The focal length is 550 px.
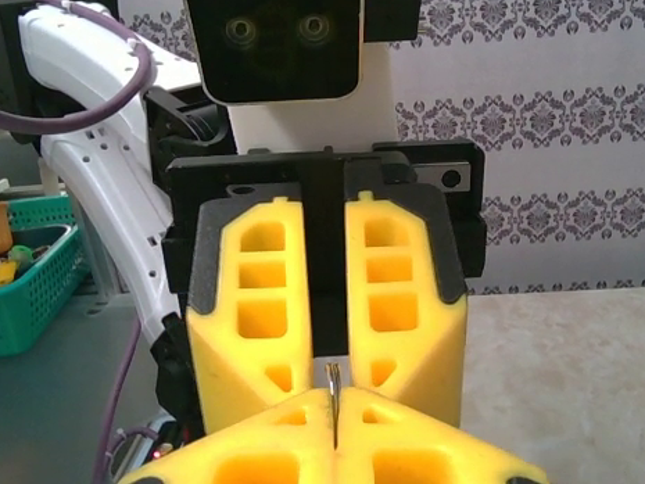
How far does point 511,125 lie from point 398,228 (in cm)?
59.0

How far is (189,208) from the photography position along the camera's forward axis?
0.528 feet

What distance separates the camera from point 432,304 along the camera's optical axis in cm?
11.5

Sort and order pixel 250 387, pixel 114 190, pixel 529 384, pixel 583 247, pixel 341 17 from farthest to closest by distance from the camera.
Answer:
pixel 583 247 > pixel 529 384 > pixel 114 190 > pixel 341 17 > pixel 250 387

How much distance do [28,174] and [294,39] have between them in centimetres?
133.0

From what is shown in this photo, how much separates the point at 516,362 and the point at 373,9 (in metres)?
0.503

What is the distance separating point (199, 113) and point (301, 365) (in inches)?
8.75

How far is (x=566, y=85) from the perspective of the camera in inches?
25.07

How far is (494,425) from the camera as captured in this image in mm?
493

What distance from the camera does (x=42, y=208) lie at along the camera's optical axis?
900mm

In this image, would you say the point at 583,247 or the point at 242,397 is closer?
the point at 242,397

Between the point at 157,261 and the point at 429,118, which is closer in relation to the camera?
the point at 157,261

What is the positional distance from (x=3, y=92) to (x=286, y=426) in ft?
1.467

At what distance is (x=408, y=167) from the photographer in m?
0.153

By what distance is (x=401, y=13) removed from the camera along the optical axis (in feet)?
0.450

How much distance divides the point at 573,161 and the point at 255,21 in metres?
0.641

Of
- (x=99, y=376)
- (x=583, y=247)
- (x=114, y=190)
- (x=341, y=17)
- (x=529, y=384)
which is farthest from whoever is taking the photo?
(x=583, y=247)

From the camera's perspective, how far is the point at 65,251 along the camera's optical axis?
0.745 meters

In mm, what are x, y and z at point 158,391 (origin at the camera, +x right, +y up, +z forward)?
(-125, -114, 427)

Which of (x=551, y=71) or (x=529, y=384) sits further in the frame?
(x=551, y=71)

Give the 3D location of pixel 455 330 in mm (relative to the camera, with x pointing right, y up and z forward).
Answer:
(27, -18, 112)

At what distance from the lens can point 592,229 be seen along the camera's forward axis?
0.711 m

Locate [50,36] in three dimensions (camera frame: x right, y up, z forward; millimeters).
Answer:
(-190, 144, 376)
